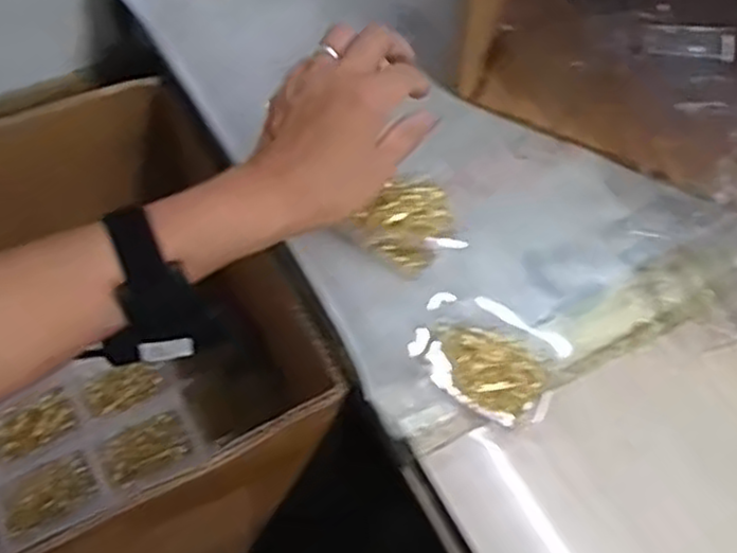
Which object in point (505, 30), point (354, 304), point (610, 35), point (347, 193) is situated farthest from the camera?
point (505, 30)

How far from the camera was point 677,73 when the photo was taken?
0.505m

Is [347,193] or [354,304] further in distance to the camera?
[354,304]

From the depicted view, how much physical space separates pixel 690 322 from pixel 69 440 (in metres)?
0.509

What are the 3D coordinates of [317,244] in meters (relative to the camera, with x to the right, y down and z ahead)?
(-0.033, -0.021, 0.500)

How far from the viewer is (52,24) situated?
2.234 ft

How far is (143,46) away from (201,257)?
412 millimetres

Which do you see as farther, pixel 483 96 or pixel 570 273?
pixel 483 96

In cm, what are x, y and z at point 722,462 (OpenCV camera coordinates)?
(21.0, 11.0, 45.9)

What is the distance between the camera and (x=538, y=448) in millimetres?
455

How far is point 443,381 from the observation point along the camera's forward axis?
1.514ft

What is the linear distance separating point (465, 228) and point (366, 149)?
0.406ft

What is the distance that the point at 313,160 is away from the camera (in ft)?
1.366

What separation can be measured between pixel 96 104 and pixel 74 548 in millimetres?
337

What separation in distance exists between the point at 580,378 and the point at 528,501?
0.278 ft

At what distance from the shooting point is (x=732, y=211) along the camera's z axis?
553 millimetres

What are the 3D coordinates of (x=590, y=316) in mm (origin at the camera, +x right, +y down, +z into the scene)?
(145, 26, 504)

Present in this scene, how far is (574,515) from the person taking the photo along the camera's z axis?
1.445ft

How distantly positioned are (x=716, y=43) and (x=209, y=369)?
1.598 ft

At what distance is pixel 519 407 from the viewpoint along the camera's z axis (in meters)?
0.461

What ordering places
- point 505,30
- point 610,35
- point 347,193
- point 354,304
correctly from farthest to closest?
1. point 505,30
2. point 610,35
3. point 354,304
4. point 347,193

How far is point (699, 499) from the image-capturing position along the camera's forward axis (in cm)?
44.7

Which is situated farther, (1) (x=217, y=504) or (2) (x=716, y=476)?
(1) (x=217, y=504)
